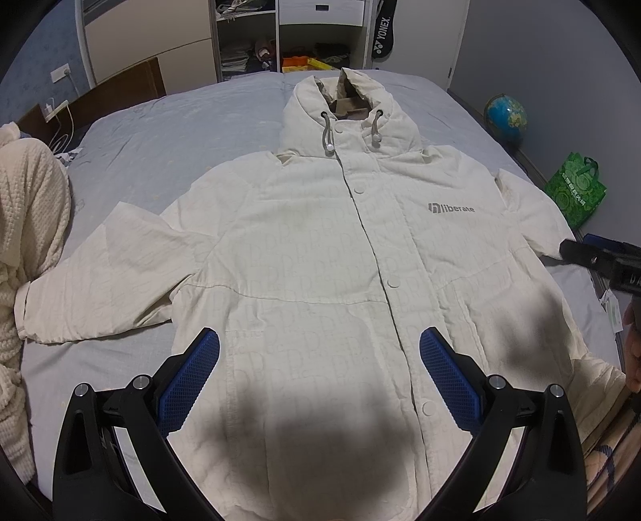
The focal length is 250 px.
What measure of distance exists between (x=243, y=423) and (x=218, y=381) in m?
0.046

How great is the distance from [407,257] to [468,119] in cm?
67.7

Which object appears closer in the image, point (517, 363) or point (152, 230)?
point (517, 363)

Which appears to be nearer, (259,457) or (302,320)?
(259,457)

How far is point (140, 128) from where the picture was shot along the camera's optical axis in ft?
1.815

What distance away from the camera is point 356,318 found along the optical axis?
0.258 metres

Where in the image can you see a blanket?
(24, 249)

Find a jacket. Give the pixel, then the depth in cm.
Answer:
[321, 281], 28.1 cm

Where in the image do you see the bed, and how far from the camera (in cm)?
[180,132], 50.3 cm

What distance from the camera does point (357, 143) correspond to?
388 millimetres

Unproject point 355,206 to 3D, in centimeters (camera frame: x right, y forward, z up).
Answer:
(5.1, 34.5, 8.5)

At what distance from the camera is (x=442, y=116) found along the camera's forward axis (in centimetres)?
58.6

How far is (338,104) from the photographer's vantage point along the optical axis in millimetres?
441

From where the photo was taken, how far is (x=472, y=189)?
1.144ft

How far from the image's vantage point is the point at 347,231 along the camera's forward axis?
1.052 ft

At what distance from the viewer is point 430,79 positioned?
1.676 m

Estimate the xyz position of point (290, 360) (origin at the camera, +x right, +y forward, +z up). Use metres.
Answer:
(-0.028, 0.227, -0.091)

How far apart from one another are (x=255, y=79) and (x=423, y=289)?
35.63 inches

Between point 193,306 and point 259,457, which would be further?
point 193,306

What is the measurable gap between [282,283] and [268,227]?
8.4 centimetres
